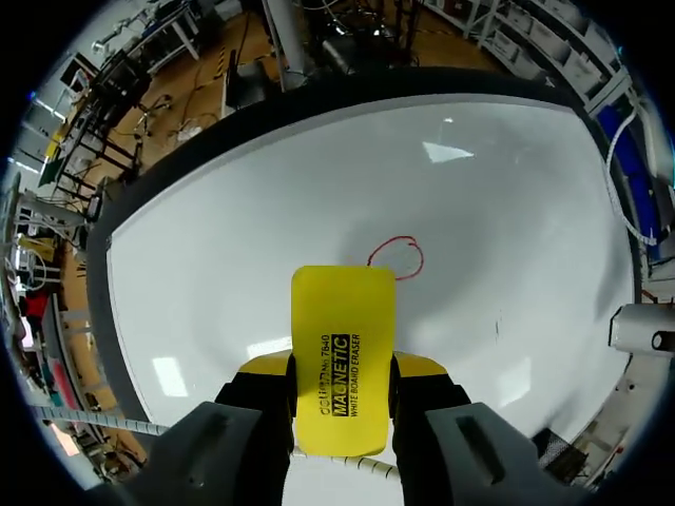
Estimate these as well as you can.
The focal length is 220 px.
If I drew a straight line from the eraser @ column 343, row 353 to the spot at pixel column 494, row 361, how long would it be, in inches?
6.2 inches
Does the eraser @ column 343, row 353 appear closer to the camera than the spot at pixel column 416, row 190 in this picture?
yes
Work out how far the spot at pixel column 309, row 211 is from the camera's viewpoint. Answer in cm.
17.5 centimeters
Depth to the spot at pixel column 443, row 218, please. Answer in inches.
6.6 inches
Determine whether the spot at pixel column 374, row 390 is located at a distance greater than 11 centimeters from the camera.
no
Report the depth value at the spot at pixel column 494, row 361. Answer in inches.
5.9 inches
